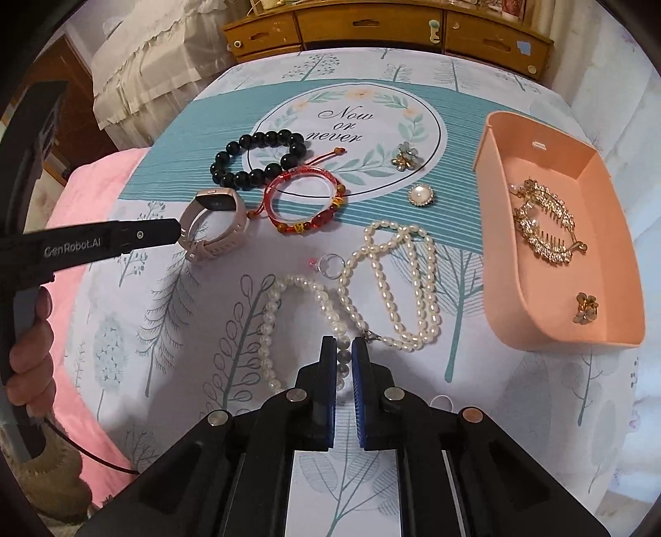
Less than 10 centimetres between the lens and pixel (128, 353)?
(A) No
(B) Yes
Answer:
A
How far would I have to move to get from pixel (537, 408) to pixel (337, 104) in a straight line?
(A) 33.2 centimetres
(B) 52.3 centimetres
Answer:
A
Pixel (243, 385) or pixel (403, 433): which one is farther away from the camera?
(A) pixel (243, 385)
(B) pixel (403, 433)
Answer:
A
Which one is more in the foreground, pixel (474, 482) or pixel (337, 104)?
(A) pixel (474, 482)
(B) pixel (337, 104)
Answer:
A
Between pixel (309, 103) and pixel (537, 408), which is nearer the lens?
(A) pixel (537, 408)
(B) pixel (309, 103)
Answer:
A
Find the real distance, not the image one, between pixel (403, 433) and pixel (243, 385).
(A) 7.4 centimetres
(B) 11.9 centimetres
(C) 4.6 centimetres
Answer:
B
